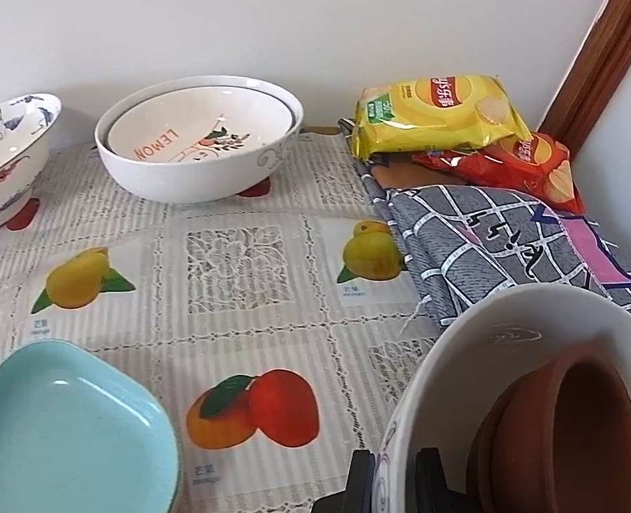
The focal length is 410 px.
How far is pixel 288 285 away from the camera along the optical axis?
314 mm

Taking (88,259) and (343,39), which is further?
(343,39)

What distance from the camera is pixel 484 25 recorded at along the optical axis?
45.9 centimetres

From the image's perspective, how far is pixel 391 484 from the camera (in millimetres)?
69

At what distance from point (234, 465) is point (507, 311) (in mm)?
183

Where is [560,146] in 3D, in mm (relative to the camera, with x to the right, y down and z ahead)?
(283, -151, 425)

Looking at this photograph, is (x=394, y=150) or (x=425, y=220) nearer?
(x=425, y=220)

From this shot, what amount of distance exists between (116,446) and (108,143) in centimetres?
26.3

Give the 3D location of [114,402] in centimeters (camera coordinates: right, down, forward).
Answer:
(-12.0, 7.5, 20.8)

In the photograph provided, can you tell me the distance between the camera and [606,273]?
13.44 inches

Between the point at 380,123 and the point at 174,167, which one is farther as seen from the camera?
the point at 380,123

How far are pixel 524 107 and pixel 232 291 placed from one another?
53.2 centimetres

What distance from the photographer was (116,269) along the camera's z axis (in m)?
0.295

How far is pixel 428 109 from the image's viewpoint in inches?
16.02

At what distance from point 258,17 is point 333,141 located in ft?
0.597

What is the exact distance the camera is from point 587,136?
21.26 inches

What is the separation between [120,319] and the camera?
0.897 ft

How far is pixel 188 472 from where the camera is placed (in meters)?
0.206

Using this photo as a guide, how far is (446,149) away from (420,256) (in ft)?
0.516

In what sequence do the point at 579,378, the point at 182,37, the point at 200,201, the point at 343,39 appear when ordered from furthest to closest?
the point at 343,39 > the point at 182,37 > the point at 200,201 > the point at 579,378

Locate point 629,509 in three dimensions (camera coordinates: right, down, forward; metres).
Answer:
(0.096, 0.074, 0.081)

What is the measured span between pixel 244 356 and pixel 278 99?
27.4cm

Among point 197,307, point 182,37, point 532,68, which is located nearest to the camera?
point 197,307
